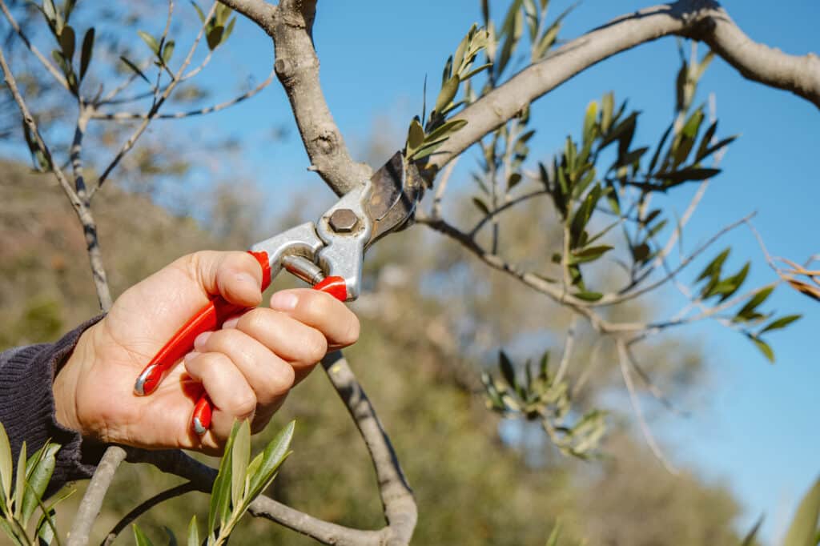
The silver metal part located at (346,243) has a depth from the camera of 54.2 cm.
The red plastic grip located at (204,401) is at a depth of 46.8 cm.
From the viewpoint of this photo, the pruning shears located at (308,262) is 54.3 cm away.
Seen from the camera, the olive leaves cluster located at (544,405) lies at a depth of 75.9 cm.
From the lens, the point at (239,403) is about 44.9 cm away.
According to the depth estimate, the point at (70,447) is 50.4 cm from the camera.
